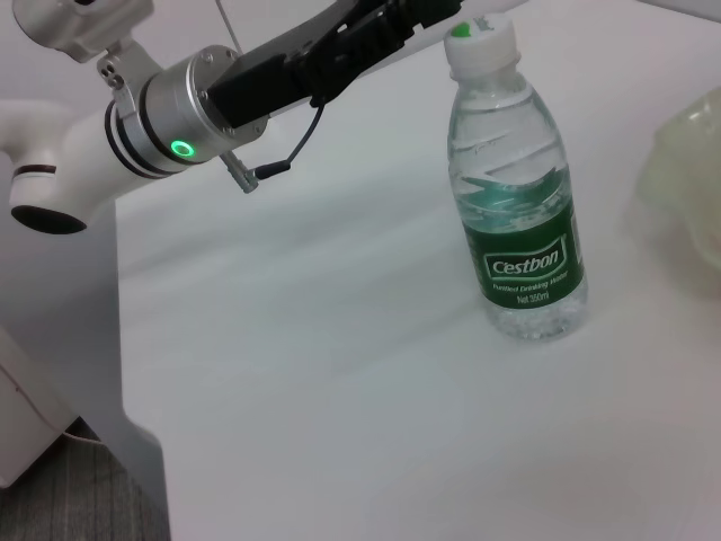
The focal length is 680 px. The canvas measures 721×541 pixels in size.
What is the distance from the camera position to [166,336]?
51.5 centimetres

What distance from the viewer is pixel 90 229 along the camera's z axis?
796 mm

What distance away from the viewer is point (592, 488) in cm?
31.4

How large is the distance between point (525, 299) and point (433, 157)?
263 mm

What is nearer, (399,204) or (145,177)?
(145,177)

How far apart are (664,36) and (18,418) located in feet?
4.422

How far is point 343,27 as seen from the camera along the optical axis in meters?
0.352

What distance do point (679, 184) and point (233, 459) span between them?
0.307 metres

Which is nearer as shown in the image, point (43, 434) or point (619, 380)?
point (619, 380)

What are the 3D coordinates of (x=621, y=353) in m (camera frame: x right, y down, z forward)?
(0.136, 0.044, 0.369)

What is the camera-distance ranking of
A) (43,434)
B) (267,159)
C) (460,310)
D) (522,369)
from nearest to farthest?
(522,369), (460,310), (267,159), (43,434)

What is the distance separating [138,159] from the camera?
0.437 metres

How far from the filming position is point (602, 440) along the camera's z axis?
13.05 inches

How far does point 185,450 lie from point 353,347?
119mm

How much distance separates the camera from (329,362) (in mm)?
436

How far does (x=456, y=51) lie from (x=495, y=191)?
6.9 cm

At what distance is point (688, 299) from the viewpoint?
384mm

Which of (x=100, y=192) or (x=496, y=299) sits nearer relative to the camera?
(x=496, y=299)

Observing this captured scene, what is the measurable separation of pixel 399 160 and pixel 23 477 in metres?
1.317

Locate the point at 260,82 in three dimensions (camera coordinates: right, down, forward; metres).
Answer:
(-0.060, -0.105, 0.382)

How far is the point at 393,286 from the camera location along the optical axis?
47.6 centimetres

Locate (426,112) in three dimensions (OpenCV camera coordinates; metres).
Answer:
(0.058, -0.159, 0.679)

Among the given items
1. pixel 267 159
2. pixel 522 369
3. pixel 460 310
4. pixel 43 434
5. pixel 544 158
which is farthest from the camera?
pixel 43 434
